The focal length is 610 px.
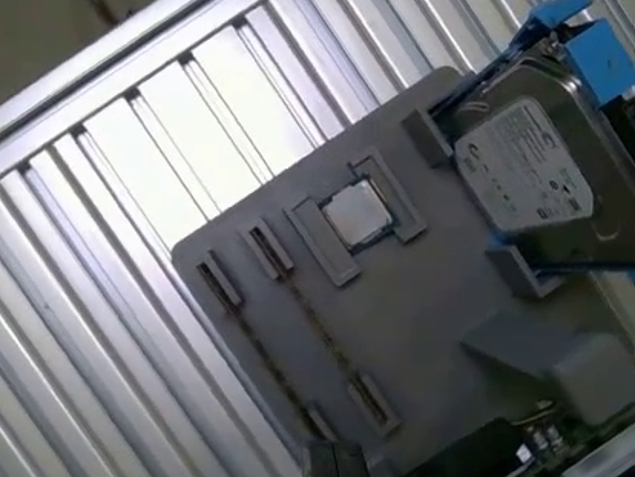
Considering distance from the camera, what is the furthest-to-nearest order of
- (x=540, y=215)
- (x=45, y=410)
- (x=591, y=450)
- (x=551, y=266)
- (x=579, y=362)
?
(x=591, y=450)
(x=45, y=410)
(x=551, y=266)
(x=540, y=215)
(x=579, y=362)

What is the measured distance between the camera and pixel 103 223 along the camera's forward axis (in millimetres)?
362

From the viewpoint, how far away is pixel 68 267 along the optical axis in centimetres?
36.0

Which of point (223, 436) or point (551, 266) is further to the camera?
point (223, 436)

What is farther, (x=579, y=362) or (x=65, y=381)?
(x=65, y=381)

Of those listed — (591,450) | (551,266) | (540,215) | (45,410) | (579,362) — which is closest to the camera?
(579,362)

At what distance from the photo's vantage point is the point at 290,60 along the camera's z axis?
373mm

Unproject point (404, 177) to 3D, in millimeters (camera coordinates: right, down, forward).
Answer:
(51, -36, 369)

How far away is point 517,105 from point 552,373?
0.11 m

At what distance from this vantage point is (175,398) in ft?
1.19

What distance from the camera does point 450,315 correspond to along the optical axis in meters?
0.37

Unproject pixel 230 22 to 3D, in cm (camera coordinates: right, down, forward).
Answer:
(-5.3, -13.0, 37.1)

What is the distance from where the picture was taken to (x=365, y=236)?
1.182 feet

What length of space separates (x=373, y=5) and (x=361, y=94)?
0.06m

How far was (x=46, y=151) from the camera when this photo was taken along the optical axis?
361mm

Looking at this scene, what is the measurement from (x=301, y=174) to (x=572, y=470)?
0.25 meters

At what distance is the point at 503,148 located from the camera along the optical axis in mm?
299

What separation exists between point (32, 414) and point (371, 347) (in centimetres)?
21.1

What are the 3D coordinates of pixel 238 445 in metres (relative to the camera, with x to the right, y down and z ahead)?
(-0.048, 0.127, 0.363)

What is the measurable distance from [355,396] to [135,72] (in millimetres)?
232

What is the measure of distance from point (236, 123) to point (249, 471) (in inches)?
8.37

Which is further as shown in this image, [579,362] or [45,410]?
[45,410]

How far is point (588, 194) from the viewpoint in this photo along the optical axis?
258 millimetres
